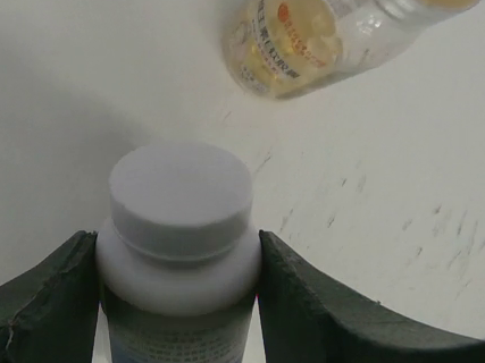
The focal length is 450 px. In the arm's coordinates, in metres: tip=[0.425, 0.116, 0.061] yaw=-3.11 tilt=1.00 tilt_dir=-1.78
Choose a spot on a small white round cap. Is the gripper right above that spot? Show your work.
Small white round cap: pixel (181, 194)
Spot straight below the gripper: (180, 241)
Offset right in the picture ≈ -0.015 m
Offset up in the picture ≈ 0.012 m
Picture right, in the arm's axes = (cos(yaw), sin(yaw)) = (cos(-3.11), sin(-3.11)) = (-1.000, -0.032)
Picture up, in the arm's axes = (-sin(yaw), cos(yaw)) = (0.032, -1.000)
Move = offset right × picture right + offset up × picture up = -0.015 × (-1.000, -0.032) + 0.012 × (0.032, -1.000) = (0.015, -0.012) m
Target = tip + move = (0.425, 0.116) + (0.015, -0.012) = (0.440, 0.104) m
Length of the move = √(0.015² + (-0.012)²) = 0.019 m
Lined up (within 0.02 m)? 0.019 < 0.02, so yes
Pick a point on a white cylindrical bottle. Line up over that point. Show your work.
White cylindrical bottle: pixel (177, 244)
Spot straight below the gripper: (180, 241)
Offset right in the picture ≈ -0.016 m
Offset up in the picture ≈ 0.001 m
Picture right, in the arm's axes = (cos(yaw), sin(yaw)) = (cos(-3.11), sin(-3.11)) = (-1.000, -0.032)
Picture up, in the arm's axes = (-sin(yaw), cos(yaw)) = (0.032, -1.000)
Move = offset right × picture right + offset up × picture up = -0.016 × (-1.000, -0.032) + 0.001 × (0.032, -1.000) = (0.016, 0.000) m
Target = tip + move = (0.425, 0.116) + (0.016, 0.000) = (0.441, 0.116) m
Length of the move = √(0.016² + 0.000²) = 0.016 m
Lined up to begin with (within 0.02 m)? 0.016 < 0.02, so yes
